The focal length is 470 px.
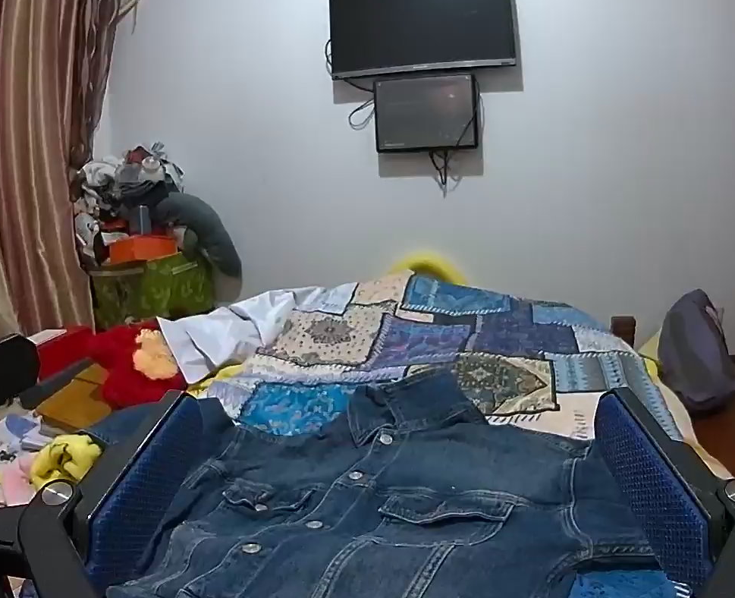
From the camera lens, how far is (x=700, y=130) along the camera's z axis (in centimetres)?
141.4

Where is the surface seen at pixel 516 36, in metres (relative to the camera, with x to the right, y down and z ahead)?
(0.572, -1.011, 1.531)

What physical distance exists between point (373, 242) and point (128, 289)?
3.540ft

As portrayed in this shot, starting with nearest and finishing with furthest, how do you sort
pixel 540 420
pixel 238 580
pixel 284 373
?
pixel 238 580, pixel 540 420, pixel 284 373

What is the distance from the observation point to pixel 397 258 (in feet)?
6.36

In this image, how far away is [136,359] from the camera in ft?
2.88

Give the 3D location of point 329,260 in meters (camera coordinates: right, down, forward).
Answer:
(-0.166, -0.166, 2.028)

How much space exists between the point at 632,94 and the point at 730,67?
502 millimetres

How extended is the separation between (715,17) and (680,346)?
4.497 feet

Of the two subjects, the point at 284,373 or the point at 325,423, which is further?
the point at 284,373

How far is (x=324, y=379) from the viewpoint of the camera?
817 mm

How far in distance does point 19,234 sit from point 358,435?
73.06 inches

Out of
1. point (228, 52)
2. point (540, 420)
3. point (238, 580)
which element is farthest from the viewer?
point (228, 52)

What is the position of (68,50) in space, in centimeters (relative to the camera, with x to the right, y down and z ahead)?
(-154.2, -119.1, 174.5)

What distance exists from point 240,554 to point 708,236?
195.3 centimetres

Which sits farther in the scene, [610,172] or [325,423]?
[610,172]

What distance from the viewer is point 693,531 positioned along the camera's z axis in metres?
0.06

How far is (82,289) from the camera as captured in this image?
1849mm

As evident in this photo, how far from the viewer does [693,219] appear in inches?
60.01

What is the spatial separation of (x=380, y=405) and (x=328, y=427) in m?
0.08

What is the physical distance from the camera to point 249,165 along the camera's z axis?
201.0cm

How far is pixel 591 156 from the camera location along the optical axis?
62.69 inches

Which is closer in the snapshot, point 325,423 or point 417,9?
point 325,423
